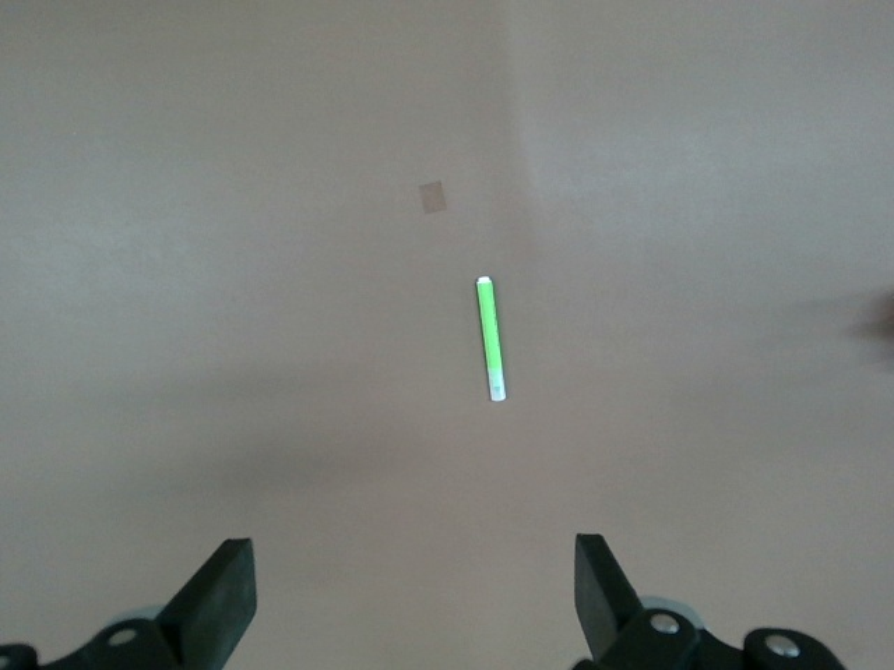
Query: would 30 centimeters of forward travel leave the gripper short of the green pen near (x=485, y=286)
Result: Yep
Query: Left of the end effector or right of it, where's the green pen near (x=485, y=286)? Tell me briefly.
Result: Right, no doubt.
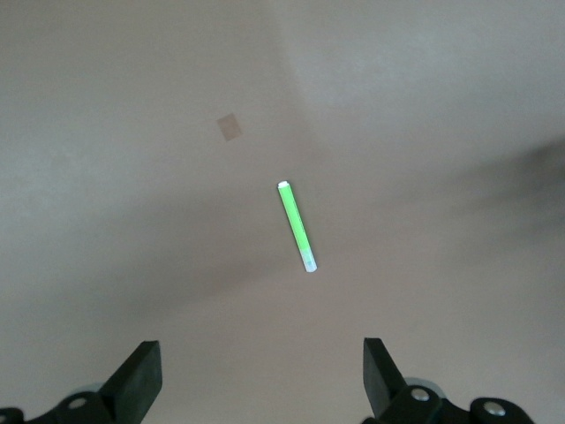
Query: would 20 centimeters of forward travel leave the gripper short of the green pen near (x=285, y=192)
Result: Yep
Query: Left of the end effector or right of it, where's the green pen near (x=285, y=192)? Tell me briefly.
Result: Right, no doubt.
